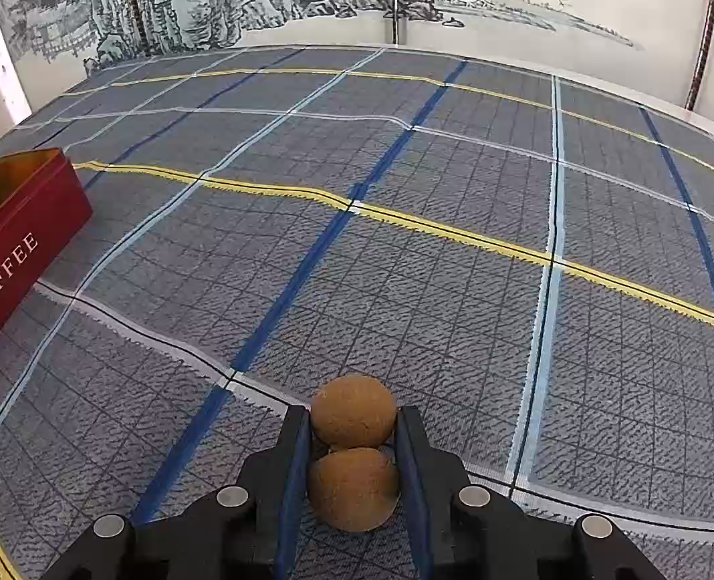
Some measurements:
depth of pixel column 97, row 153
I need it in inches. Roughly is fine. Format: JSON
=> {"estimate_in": 12}
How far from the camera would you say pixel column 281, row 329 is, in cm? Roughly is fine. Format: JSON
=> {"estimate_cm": 16}
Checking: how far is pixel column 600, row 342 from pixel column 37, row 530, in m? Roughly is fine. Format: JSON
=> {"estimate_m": 0.23}
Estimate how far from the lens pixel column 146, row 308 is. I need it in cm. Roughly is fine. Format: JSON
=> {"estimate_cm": 17}
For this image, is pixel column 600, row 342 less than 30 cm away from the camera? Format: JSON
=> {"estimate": true}
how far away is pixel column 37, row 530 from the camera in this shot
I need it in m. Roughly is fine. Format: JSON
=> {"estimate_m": 0.10}
